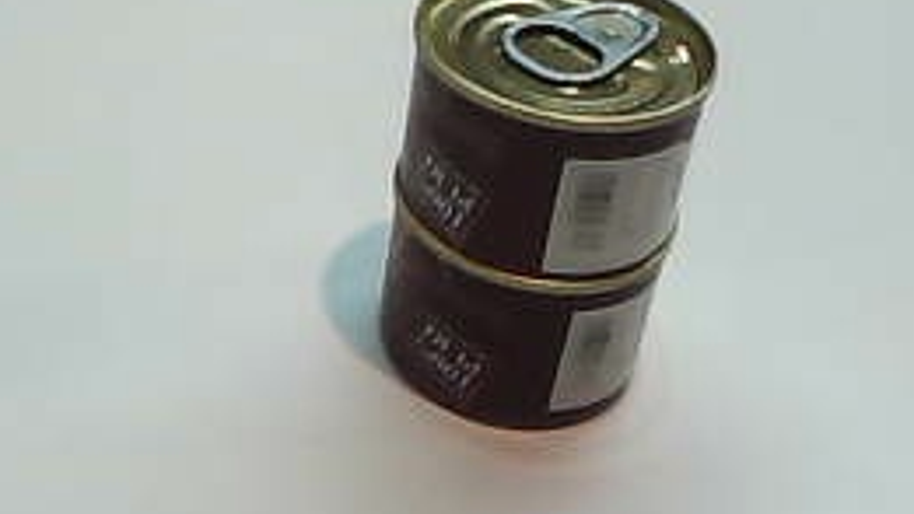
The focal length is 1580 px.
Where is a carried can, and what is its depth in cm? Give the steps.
Position in the image: (565, 82)
Edges: (413, 104), (687, 139)
Size in the image = sqrt((687 - 413)^2 + (139 - 104)^2) = 276 px
Physical size: about 4.8 cm
Distance = focal length * physical size / size in the image = 1580 * 4.8 / 276 = 27.5 cm
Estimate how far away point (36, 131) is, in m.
0.375
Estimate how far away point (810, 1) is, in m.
0.455
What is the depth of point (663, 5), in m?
0.296
